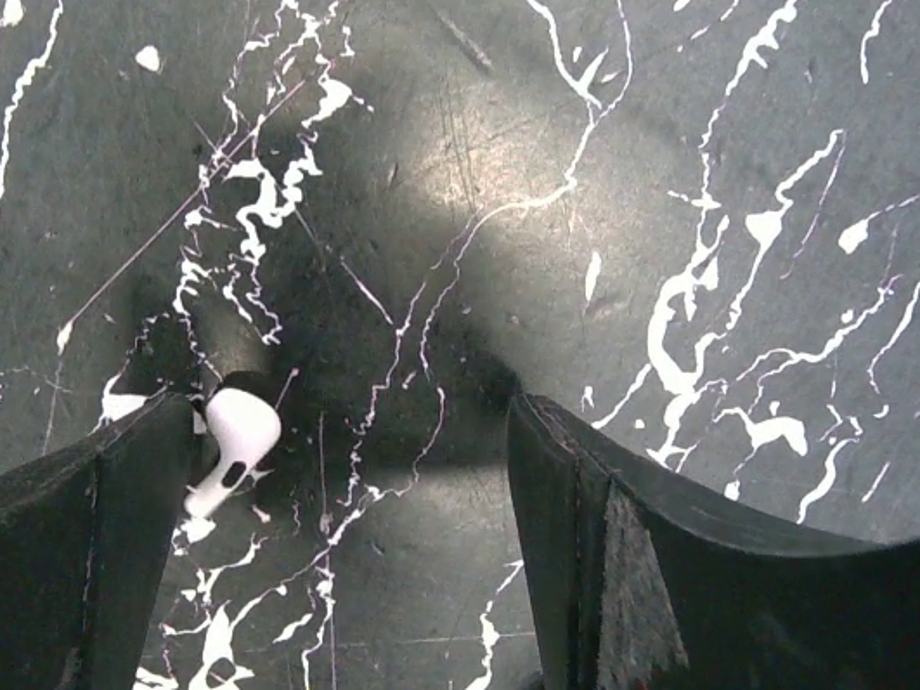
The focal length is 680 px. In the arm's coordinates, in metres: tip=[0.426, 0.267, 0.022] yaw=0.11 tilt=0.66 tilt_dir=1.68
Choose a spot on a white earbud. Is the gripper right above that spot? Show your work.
White earbud: at (243, 425)
Spot straight below the gripper: (349, 398)
Error right in the image ~ -0.024 m
Error up in the image ~ -0.005 m
Image right, in the arm's axes = (cos(yaw), sin(yaw)) = (cos(0.11), sin(0.11)) = (0.994, 0.110)
Image up, in the arm's axes = (-sin(yaw), cos(yaw)) = (-0.110, 0.994)
Move = error right * image right + error up * image up = -0.024 * (0.994, 0.110) + (-0.005) * (-0.110, 0.994) = (-0.023, -0.008) m
New position = tip + move = (0.426, 0.267) + (-0.023, -0.008) = (0.403, 0.259) m
Length of the move = sqrt((-0.023)**2 + (-0.008)**2) = 0.024 m
Lined up (within 0.02 m)? 0.024 >= 0.02, so no
